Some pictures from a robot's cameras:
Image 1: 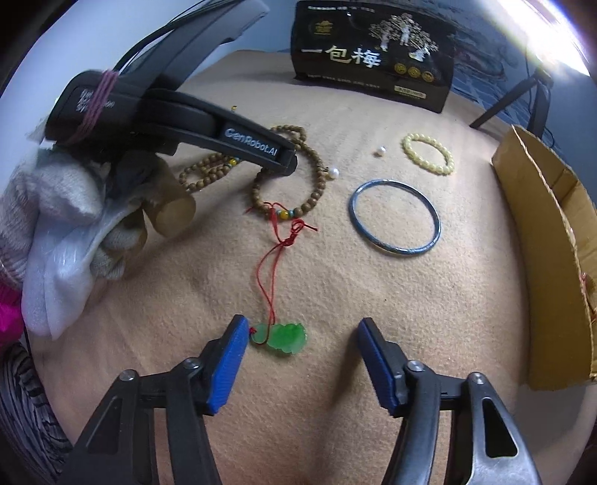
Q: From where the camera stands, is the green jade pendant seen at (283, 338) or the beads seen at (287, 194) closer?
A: the green jade pendant
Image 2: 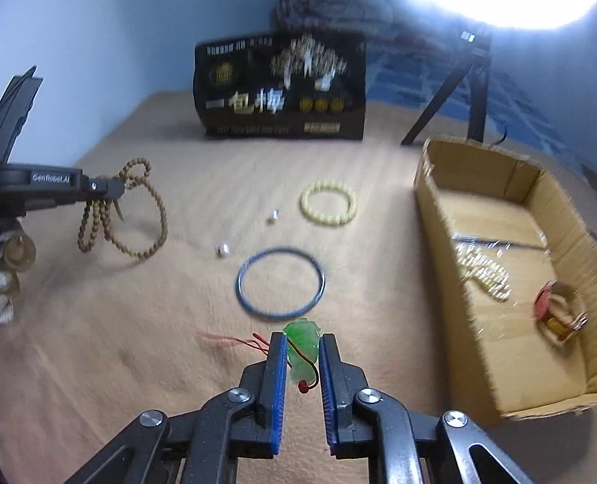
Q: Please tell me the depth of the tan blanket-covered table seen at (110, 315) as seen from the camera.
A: ~21.4 centimeters
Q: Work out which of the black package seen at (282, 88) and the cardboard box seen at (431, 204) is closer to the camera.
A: the cardboard box
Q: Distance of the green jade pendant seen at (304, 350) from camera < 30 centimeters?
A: yes
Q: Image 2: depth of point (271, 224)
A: ~27.3 centimeters
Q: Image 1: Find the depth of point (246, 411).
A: ~10.2 centimeters
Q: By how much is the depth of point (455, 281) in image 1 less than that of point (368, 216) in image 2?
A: 14.5 centimeters
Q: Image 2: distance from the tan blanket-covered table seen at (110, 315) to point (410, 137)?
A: ~42.1 centimeters
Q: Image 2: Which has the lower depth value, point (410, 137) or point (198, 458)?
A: point (198, 458)
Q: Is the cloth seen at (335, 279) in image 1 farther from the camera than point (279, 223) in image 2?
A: no
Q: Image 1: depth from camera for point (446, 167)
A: ~17.5 centimeters
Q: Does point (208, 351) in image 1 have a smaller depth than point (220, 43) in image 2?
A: yes
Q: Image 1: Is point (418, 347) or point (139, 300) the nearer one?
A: point (418, 347)
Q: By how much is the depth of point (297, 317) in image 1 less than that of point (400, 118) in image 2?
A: 29.9 centimeters
